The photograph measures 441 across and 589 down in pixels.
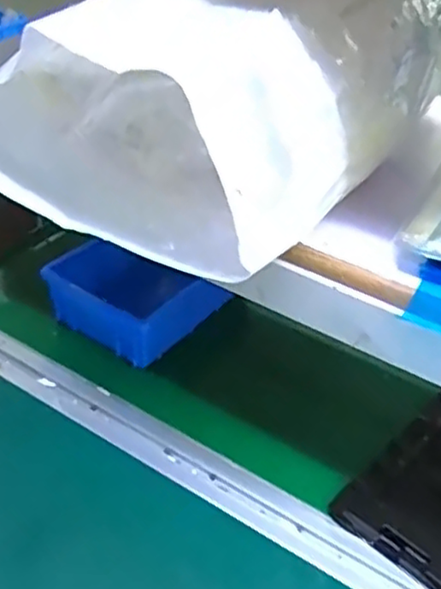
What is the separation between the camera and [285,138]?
362 millimetres

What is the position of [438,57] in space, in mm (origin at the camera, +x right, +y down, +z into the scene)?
(155, -169, 484)

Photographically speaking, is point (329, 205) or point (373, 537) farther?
point (373, 537)

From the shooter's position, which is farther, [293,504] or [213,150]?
[293,504]

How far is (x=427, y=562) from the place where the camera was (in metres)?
0.502

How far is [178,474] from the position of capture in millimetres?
573

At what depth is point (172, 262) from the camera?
0.403 meters

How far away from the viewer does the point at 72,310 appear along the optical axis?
0.664 metres

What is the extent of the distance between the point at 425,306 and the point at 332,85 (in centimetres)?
13.4

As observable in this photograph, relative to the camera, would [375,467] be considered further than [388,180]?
No

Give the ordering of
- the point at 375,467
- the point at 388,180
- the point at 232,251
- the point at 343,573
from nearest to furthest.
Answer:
1. the point at 232,251
2. the point at 343,573
3. the point at 375,467
4. the point at 388,180

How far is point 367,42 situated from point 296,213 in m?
0.111

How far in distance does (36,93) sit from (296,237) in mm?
171

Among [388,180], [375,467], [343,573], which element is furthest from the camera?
[388,180]

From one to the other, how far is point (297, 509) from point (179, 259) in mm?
252

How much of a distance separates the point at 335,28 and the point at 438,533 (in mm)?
375

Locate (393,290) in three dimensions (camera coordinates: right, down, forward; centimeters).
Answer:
(10.3, -0.3, 40.5)

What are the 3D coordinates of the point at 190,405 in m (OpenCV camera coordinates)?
(-0.030, 0.109, 0.677)

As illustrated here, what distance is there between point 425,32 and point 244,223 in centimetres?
19.6

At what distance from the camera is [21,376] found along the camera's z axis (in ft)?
2.078

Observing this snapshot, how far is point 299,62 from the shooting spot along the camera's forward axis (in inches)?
13.81

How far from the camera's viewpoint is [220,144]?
336 millimetres

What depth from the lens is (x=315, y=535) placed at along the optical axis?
524mm
